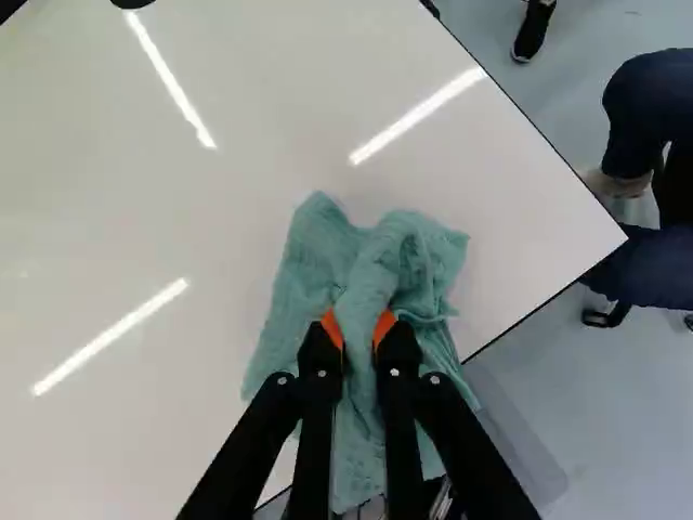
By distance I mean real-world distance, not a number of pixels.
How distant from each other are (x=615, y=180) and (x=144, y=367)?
48.99 inches

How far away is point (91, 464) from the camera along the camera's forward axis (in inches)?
8.72

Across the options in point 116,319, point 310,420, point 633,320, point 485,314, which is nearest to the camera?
point 310,420

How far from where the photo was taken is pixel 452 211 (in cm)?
21.7

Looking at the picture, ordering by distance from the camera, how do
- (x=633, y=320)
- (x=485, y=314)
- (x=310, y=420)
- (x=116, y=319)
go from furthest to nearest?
(x=633, y=320) > (x=116, y=319) > (x=485, y=314) > (x=310, y=420)

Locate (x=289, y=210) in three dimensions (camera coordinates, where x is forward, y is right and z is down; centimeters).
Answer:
(22.7, -5.8, -5.1)

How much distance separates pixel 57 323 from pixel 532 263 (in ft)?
1.396

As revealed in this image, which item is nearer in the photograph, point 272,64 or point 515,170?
point 515,170

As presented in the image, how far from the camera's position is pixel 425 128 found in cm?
22.5

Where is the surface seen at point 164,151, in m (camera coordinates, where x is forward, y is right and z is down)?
(0.241, -0.179, -0.110)

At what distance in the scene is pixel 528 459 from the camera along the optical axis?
912 mm

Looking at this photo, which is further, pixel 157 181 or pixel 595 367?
pixel 595 367

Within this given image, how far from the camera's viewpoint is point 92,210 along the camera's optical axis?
24.1cm

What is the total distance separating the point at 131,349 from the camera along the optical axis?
0.228 m

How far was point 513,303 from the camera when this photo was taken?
20.8 centimetres

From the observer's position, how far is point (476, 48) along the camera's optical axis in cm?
104.2

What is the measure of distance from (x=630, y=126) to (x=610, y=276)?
14.34 inches

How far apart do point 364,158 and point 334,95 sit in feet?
0.216

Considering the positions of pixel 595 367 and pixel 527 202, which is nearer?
pixel 527 202

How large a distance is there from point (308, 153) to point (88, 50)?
10.70 inches

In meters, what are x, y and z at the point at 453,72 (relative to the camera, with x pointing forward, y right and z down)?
(0.227, 0.086, -0.173)

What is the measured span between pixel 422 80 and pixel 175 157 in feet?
0.771

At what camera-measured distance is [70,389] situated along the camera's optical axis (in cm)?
22.9
